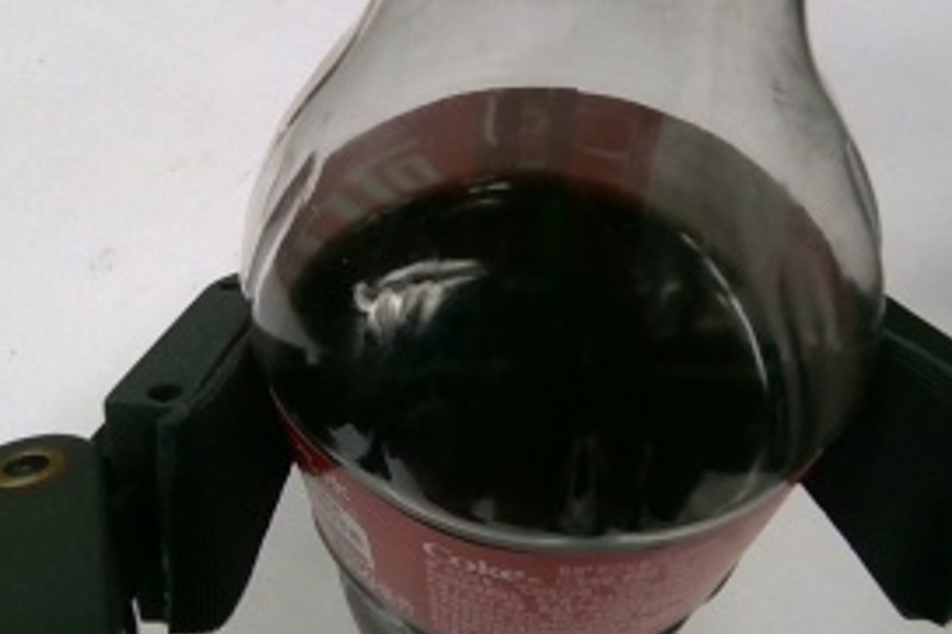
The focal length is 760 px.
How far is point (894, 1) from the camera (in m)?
0.36
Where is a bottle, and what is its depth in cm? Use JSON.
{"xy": [565, 264], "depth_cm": 6.5}
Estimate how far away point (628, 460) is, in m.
0.07
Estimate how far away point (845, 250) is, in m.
0.07
